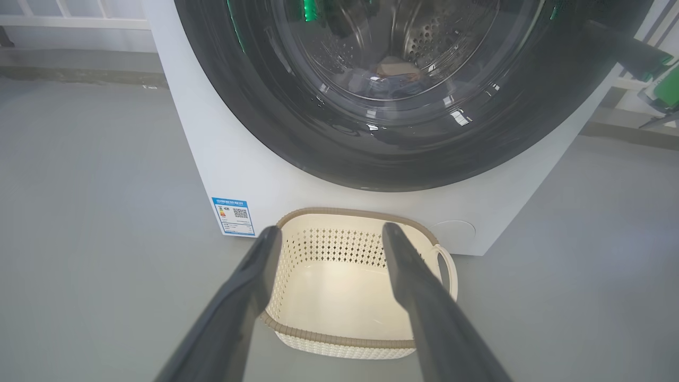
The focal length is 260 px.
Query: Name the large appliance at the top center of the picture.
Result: A washing machine
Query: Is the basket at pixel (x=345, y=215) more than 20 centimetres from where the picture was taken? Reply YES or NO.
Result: YES
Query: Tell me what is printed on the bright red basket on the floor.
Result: The basket is cream, not red, and has no visible print.
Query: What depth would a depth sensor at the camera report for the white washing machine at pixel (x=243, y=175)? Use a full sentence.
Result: From where the picture was taken, the white washing machine at pixel (x=243, y=175) is about 44.3 centimetres away.
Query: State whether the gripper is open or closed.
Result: The gripper is open.
